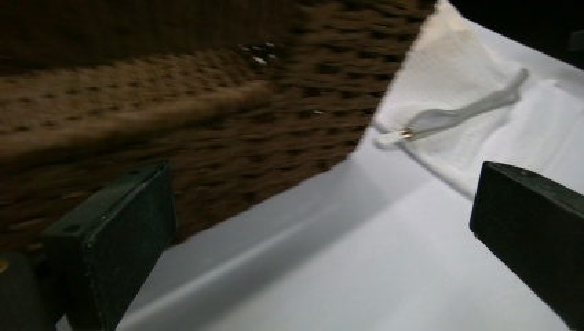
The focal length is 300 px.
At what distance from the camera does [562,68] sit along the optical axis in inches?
17.59

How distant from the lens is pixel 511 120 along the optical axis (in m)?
0.30

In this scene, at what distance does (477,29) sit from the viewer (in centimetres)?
50.8

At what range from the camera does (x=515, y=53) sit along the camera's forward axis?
0.46 meters

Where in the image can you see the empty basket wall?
(208,104)

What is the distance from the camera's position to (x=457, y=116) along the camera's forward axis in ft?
0.91

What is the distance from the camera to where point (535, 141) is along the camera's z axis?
28.6cm
